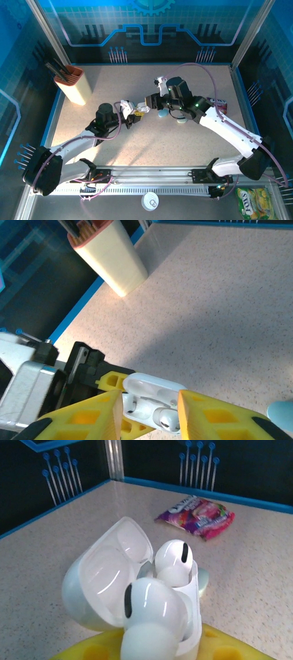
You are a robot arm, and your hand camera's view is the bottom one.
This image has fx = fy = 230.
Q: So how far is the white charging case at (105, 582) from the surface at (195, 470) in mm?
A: 729
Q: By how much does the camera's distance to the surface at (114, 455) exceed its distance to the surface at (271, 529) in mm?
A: 302
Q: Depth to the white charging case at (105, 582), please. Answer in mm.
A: 61
